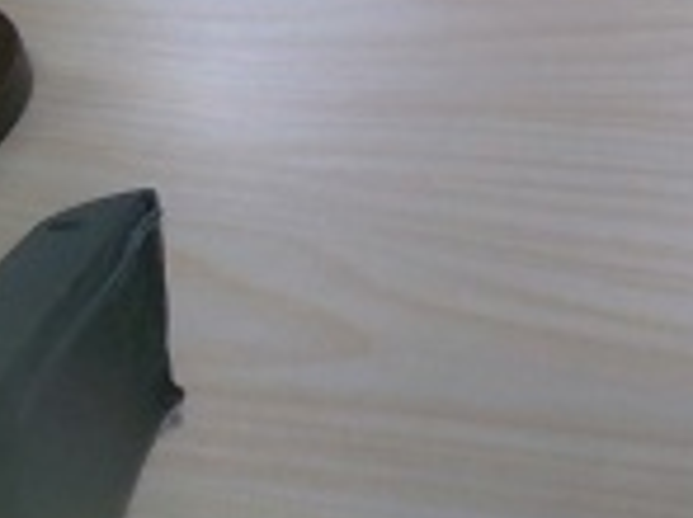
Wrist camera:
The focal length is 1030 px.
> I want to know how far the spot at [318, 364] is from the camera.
21.7 cm
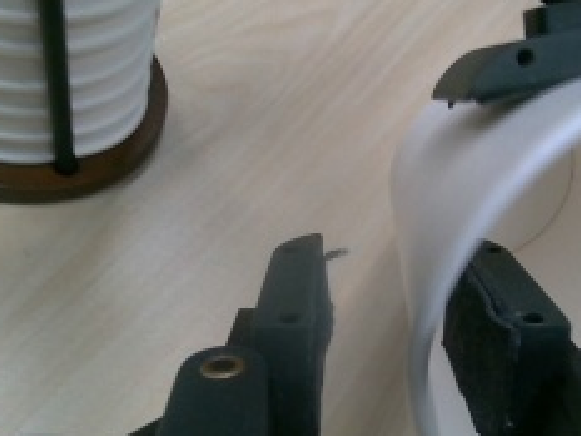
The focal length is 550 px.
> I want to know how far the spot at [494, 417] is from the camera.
7.6 cm
